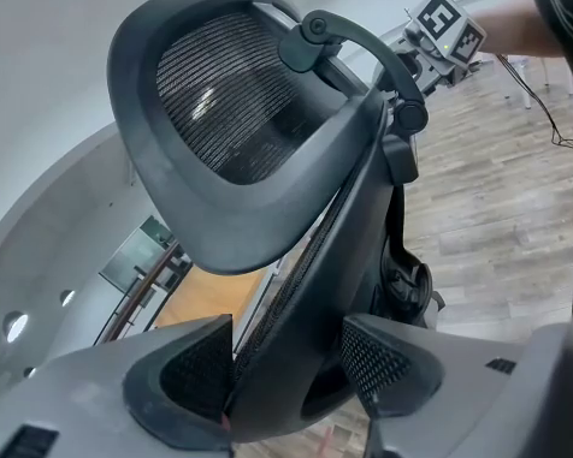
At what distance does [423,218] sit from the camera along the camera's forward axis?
118.5 centimetres

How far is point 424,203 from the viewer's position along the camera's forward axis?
125.2cm

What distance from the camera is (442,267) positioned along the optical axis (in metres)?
0.877

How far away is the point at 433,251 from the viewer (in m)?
0.976

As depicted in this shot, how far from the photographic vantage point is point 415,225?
119.6 centimetres

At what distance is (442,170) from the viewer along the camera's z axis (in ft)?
4.270

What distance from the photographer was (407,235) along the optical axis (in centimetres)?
120.4
